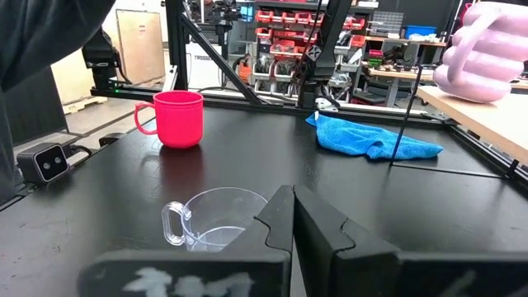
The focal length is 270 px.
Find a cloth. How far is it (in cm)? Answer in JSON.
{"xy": [356, 139], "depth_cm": 54.4}
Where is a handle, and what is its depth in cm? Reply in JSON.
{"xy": [153, 133], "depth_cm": 50.0}
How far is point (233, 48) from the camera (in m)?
3.55
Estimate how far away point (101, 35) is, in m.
0.70
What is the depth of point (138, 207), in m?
0.34
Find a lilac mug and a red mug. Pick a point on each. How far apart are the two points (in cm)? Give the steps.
Lilac mug: at (487, 54), depth ≈ 31.1 cm
Red mug: at (178, 104), depth ≈ 44.8 cm
Offset across the image ≈ 41.2 cm
Depth offset = 44.8 - 31.1 = 13.7 cm
Distance = sqrt(offset across the image^2 + depth offset^2) = sqrt(41.2^2 + 13.7^2) = 43.4 cm
